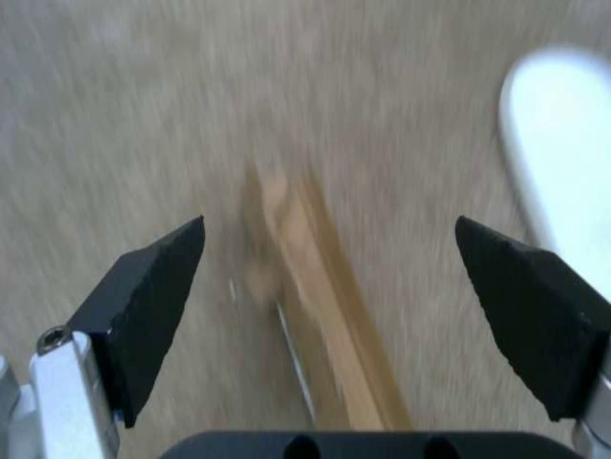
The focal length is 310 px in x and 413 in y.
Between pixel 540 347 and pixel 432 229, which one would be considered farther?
pixel 432 229

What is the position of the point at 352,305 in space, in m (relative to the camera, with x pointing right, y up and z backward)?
(0.031, -0.038, -0.202)

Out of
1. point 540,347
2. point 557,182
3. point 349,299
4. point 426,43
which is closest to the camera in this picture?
point 540,347

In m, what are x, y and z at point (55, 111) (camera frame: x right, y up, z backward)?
(-0.243, 0.085, -0.294)

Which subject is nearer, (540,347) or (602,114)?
(540,347)

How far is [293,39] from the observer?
12.45 inches

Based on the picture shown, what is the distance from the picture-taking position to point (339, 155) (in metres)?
0.28

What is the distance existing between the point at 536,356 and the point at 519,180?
0.756 ft

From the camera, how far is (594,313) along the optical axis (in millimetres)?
71

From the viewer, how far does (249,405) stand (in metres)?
0.22

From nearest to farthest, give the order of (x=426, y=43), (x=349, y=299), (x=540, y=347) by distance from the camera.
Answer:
1. (x=540, y=347)
2. (x=349, y=299)
3. (x=426, y=43)

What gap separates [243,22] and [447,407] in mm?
328

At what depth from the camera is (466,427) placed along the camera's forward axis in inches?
8.68

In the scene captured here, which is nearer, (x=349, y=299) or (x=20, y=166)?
(x=349, y=299)

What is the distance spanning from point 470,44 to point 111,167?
363mm

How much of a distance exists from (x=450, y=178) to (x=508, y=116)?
0.231 feet

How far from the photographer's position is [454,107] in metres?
0.29

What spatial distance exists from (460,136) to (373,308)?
150mm

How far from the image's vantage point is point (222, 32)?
319mm

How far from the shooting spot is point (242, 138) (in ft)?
0.93

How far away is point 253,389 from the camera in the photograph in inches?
8.86

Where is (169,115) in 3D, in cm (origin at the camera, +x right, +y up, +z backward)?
(-13.0, 8.1, -29.1)

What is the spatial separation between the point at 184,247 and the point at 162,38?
0.926 ft
